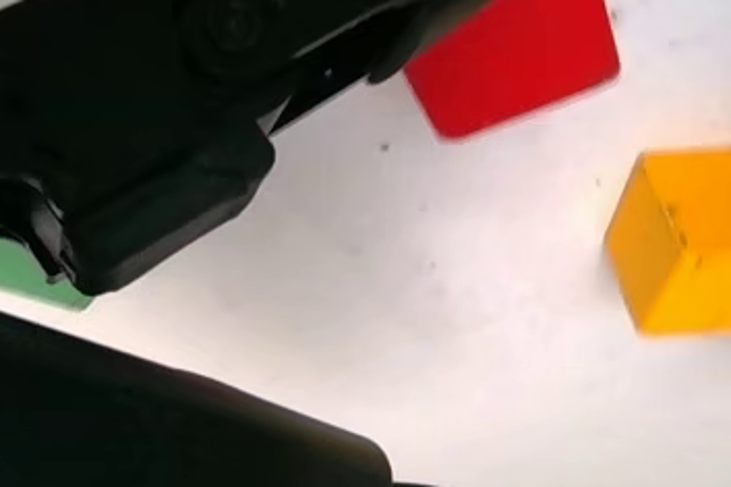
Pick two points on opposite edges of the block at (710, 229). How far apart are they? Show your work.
True span ≈ 6.5 cm
Endpoints: (707, 149), (716, 331)
Span in pixels = √((716 − 707)² + (331 − 149)²) = 182 px
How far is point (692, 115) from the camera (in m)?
0.280
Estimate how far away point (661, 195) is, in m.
0.276
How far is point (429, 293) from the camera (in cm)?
35.3
